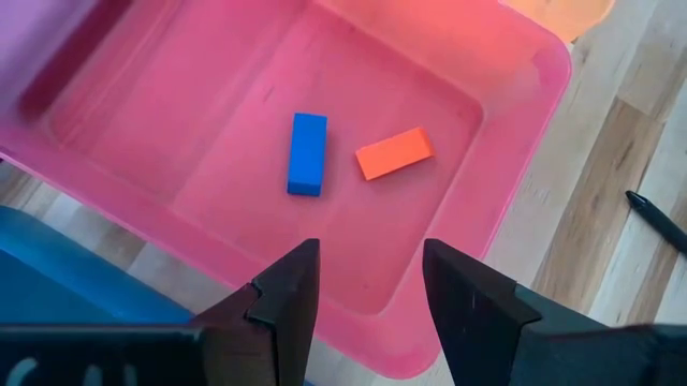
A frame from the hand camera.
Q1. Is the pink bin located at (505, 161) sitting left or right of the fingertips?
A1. Right

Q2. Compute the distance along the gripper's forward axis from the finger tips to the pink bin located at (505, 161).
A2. Approx. 8.5 centimeters

